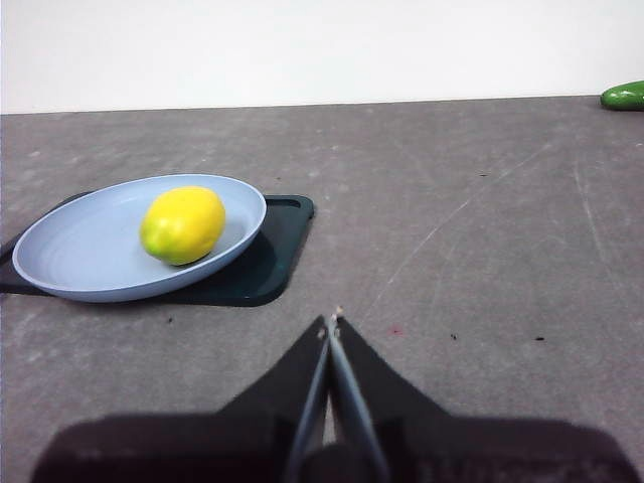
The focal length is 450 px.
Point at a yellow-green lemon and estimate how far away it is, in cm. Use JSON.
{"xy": [182, 224], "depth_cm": 33.9}
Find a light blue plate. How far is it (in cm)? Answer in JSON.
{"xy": [70, 253], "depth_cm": 39.0}
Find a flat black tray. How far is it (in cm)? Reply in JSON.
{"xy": [273, 253], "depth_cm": 38.3}
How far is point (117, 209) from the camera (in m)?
0.443
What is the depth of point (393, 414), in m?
0.079
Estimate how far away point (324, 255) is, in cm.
38.5
